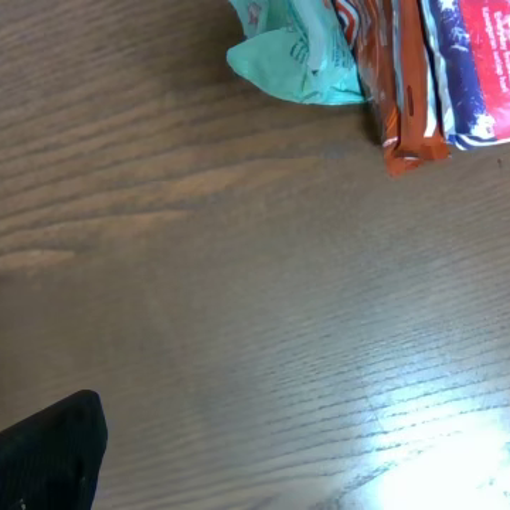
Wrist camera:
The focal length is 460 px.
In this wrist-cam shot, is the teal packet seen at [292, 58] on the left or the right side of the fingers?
Left.
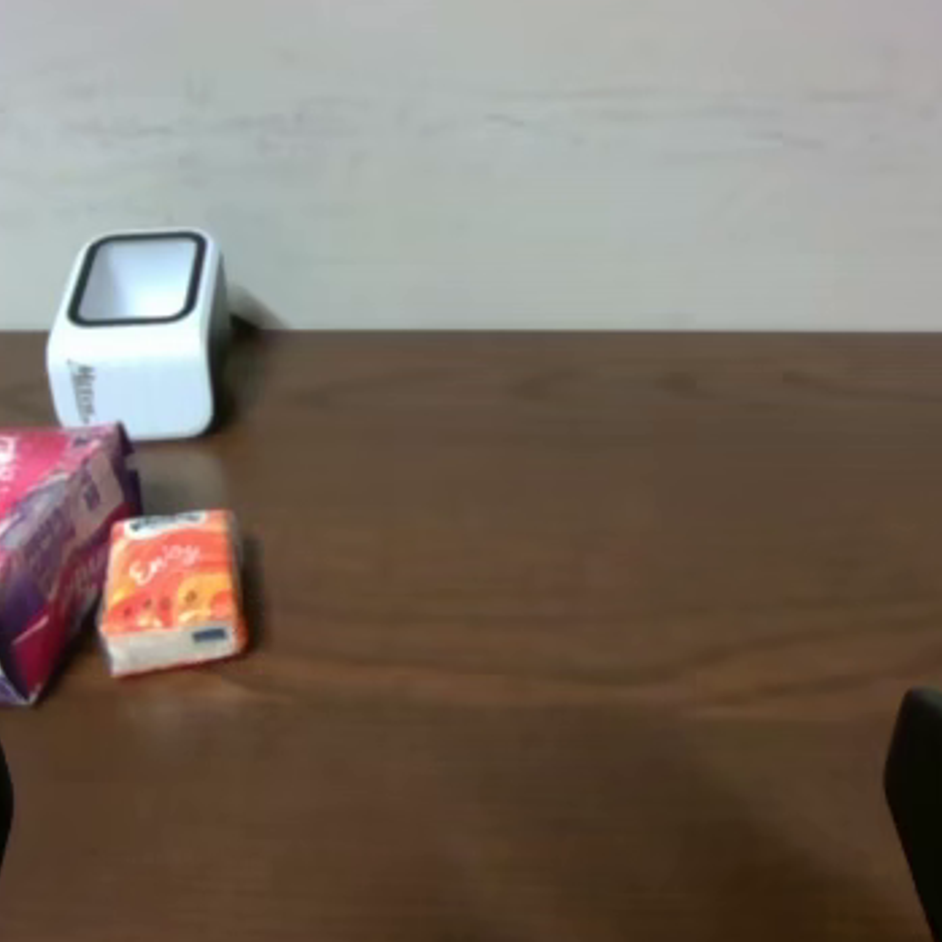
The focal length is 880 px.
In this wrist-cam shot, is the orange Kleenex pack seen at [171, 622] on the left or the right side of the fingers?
Left.
